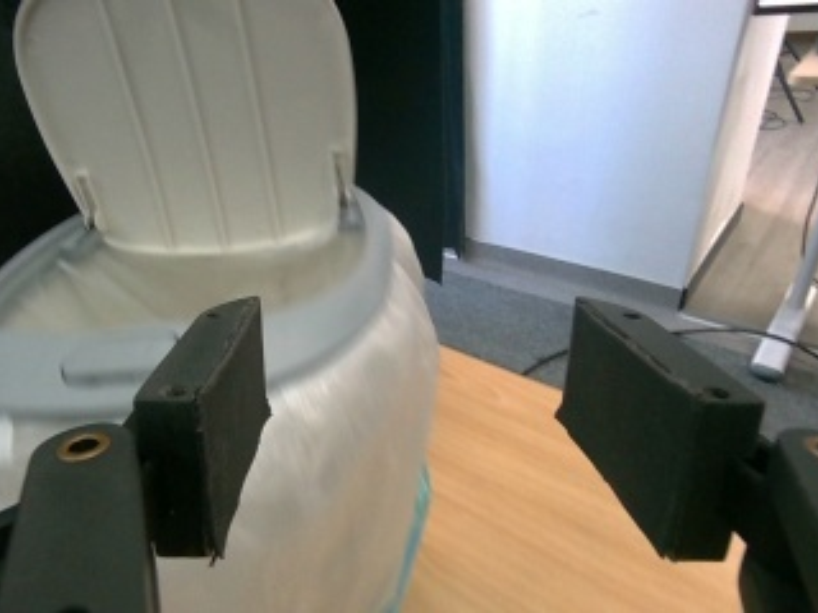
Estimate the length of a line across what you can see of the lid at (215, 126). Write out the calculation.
Real size ≈ 16.6 cm
Opposite edges: (39, 126), (354, 126)
Size in pixels = 354 - 39 = 315 px
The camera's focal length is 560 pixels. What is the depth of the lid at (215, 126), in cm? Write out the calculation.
Depth = focal length · real size / size in pixels = 560 · 16.6 / 315 = 29.5 cm
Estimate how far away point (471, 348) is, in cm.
161.0
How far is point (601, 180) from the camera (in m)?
1.635
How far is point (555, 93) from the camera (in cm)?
159.2
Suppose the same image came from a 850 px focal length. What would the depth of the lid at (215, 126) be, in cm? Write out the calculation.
Depth = focal length · real size / size in pixels = 850 · 16.6 / 315 = 44.8 cm
